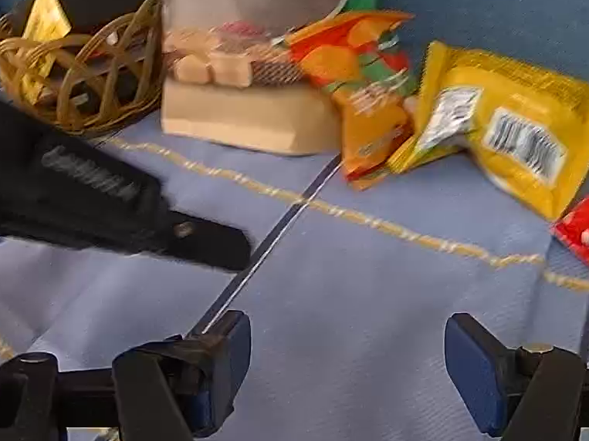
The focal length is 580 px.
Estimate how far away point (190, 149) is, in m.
0.346
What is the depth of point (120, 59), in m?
0.354
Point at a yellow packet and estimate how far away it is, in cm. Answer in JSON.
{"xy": [529, 123], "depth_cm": 27.1}
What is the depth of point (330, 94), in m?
0.294
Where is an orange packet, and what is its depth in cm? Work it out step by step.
Pixel: (353, 57)
Opposite edges: (340, 14), (398, 146)
Size in the image = sqrt((398 - 340)**2 + (146 - 14)**2) = 144 px
Physical size ~ 7.7 cm
Depth = focal length * physical size / size in the image = 580 * 7.7 / 144 = 31.0 cm
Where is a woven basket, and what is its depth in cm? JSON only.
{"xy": [86, 75], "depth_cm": 34.2}
